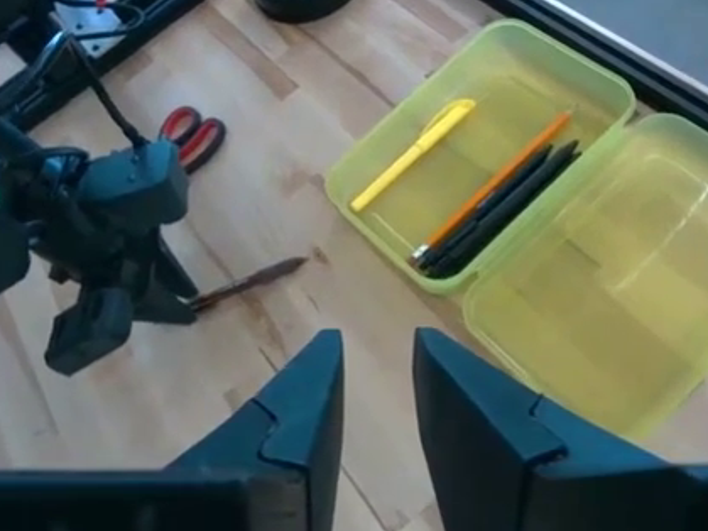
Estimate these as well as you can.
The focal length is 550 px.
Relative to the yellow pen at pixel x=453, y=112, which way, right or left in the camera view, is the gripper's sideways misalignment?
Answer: Left
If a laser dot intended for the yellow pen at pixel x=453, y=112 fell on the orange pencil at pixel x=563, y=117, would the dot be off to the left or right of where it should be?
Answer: Right
